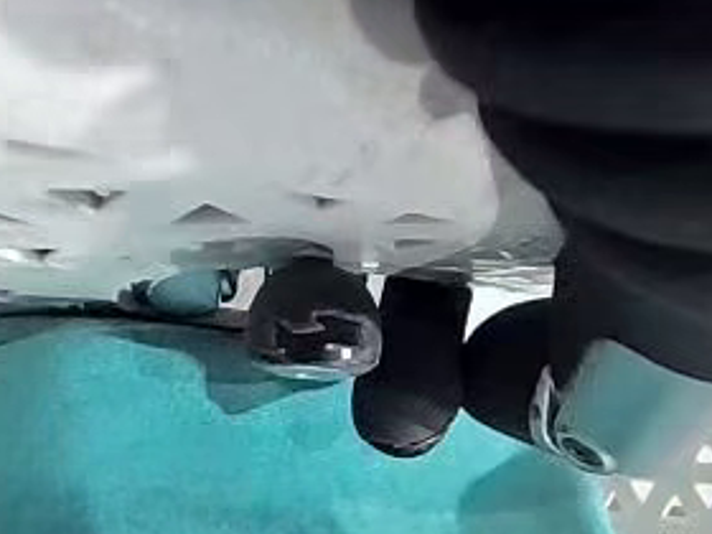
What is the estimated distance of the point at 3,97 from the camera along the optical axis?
6.3 centimetres

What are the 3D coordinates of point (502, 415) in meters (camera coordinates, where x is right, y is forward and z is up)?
(0.021, 0.109, -0.021)

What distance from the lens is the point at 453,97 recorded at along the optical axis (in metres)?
0.071

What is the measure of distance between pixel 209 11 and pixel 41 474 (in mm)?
69

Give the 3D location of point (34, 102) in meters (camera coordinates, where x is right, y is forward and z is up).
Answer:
(-0.027, 0.064, 0.014)

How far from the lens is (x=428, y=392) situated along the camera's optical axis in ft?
0.348

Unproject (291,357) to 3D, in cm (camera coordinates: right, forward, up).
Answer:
(-0.8, 9.3, -1.1)

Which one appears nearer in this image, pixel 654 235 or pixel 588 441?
pixel 654 235

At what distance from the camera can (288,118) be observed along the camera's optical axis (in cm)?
7.1

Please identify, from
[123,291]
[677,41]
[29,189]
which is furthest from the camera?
[123,291]

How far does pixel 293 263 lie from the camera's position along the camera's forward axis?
9.9 cm

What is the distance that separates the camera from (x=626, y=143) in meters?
0.062

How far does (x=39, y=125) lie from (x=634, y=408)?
76mm

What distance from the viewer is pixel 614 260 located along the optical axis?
76 millimetres

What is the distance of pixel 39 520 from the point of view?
9.7cm

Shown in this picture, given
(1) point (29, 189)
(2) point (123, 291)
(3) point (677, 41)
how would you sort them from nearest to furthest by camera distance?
(3) point (677, 41) → (1) point (29, 189) → (2) point (123, 291)

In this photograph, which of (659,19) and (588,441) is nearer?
(659,19)

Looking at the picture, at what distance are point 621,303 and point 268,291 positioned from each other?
0.042m

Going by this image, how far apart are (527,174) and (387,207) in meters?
0.023

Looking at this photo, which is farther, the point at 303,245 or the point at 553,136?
the point at 303,245

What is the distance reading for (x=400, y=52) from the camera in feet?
0.214
